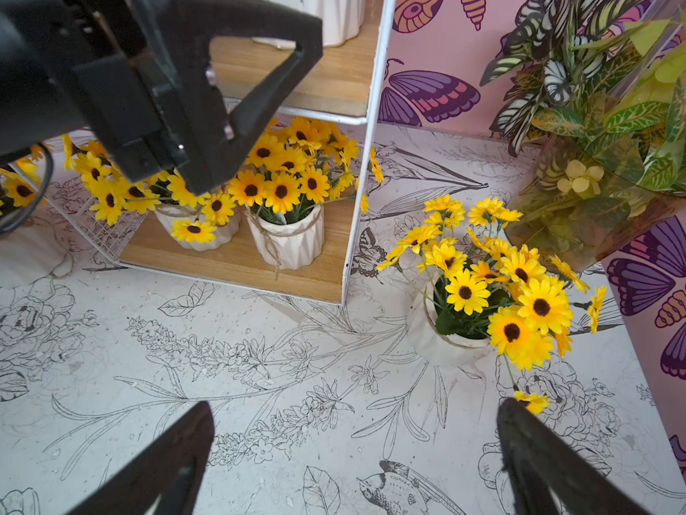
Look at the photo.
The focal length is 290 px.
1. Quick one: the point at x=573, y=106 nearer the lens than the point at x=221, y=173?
No.
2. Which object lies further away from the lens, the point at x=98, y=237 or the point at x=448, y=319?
Of the two, the point at x=98, y=237 and the point at x=448, y=319, the farther is the point at x=98, y=237.
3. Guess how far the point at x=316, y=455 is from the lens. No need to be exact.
The point at x=316, y=455 appears at a camera distance of 29 cm.
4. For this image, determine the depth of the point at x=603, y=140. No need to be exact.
The point at x=603, y=140 appears at a camera distance of 27 cm.
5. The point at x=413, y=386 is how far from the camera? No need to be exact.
The z-distance from the camera to the point at x=413, y=386 is 33 cm.
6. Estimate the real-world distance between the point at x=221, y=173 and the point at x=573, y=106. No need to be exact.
The distance of the point at x=221, y=173 from the point at x=573, y=106 is about 34 cm.
